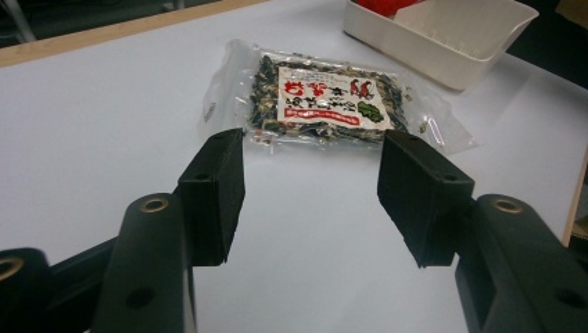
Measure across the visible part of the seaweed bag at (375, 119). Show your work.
True size: about 30.5 cm
Opposite edges: (209, 86), (472, 139)
Size in the image = sqrt((472 - 209)^2 + (139 - 86)^2) = 268 px
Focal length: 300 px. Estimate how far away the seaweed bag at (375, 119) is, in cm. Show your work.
Depth = focal length * true size / size in the image = 300 * 30.5 / 268 = 34.1 cm
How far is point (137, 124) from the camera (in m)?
0.281
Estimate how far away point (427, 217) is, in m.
0.081
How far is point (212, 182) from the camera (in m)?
0.076
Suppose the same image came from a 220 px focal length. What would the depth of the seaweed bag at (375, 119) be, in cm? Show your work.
Depth = focal length * true size / size in the image = 220 * 30.5 / 268 = 25.0 cm
